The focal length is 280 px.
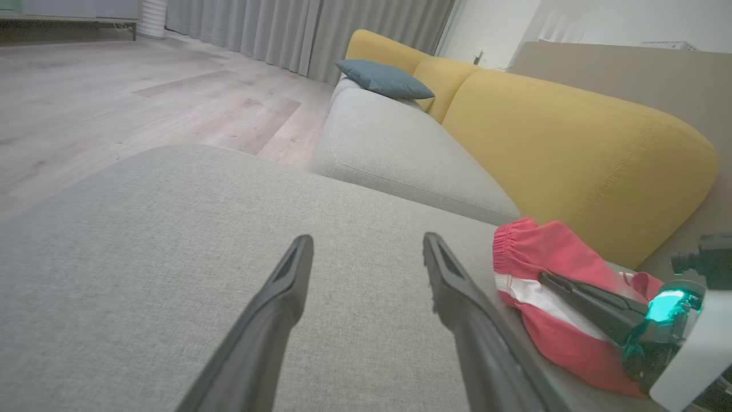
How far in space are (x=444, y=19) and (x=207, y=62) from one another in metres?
2.63

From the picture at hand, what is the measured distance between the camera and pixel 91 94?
1.21 meters

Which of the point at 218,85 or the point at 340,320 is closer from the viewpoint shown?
the point at 340,320

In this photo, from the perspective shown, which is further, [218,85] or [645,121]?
[218,85]

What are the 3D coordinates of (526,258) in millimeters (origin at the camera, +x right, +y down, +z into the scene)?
(159, 40, 273)

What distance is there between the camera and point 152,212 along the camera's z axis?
261 millimetres

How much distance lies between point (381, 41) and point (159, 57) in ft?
6.10

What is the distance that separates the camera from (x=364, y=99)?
46.82 inches

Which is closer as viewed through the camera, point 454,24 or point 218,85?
point 218,85

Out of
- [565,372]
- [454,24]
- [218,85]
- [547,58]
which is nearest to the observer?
[565,372]

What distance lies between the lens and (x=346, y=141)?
703mm

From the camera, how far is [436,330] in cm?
24.2

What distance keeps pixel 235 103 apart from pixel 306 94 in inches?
39.41

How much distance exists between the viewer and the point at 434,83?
1.87 metres

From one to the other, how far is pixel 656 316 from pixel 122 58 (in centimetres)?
269.7

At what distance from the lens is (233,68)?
2.54 meters

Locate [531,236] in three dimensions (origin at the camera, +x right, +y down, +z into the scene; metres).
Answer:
(0.166, 0.019, 0.278)

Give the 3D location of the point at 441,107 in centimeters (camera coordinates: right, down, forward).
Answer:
(45.3, -66.1, 167.1)

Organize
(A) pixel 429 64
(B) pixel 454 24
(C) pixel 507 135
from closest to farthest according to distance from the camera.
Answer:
1. (C) pixel 507 135
2. (A) pixel 429 64
3. (B) pixel 454 24

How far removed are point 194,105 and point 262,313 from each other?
1.81 metres

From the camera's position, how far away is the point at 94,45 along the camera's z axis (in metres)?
1.81

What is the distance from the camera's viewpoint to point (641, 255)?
2.302ft

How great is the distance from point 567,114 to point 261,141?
1.26 meters
